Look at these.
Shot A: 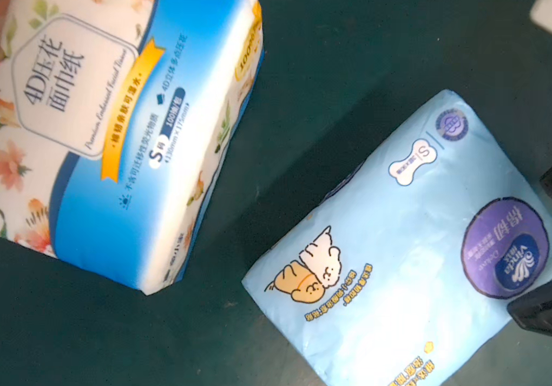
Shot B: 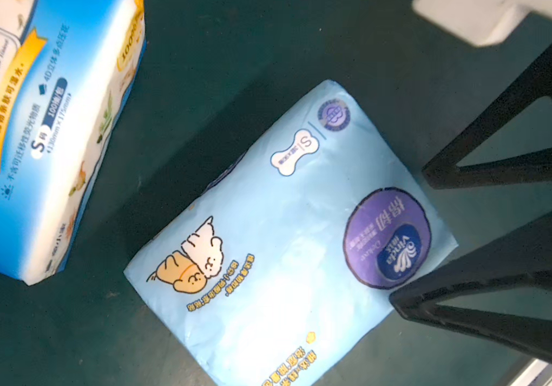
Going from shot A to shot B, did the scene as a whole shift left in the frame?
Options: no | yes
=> yes
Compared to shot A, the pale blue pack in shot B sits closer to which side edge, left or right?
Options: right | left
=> left
